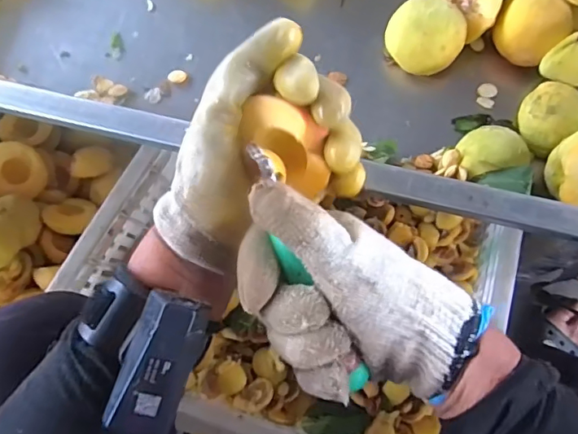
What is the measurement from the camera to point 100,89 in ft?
1.485

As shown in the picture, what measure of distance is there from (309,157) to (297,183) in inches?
0.68

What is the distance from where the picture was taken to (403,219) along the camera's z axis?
634 millimetres

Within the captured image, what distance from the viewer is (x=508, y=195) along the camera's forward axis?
1.075ft

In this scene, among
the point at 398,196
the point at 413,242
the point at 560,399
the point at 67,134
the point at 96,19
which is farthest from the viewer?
the point at 67,134

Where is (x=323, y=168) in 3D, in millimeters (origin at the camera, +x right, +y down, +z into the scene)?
(20, -27, 279)

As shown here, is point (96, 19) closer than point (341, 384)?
No

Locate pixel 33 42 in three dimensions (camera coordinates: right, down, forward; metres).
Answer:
(-0.235, -0.162, 0.484)

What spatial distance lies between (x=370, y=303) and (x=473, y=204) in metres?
0.125

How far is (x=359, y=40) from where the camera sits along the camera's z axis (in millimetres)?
437

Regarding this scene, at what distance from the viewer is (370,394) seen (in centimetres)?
55.9

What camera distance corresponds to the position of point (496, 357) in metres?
0.255

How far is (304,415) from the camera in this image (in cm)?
56.5

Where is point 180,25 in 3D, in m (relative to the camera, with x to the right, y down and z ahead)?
(-0.099, -0.176, 0.464)

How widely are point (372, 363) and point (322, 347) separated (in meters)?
0.032

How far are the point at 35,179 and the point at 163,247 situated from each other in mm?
497

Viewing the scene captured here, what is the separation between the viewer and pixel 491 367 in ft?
0.829

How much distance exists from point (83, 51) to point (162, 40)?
0.239 ft

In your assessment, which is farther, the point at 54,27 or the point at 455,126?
the point at 54,27

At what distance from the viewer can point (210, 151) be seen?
0.280 m

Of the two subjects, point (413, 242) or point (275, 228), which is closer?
point (275, 228)

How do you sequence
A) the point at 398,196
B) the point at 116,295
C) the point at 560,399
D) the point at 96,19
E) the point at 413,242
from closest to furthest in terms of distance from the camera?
1. the point at 560,399
2. the point at 116,295
3. the point at 398,196
4. the point at 96,19
5. the point at 413,242

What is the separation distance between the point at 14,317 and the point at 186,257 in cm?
17.0
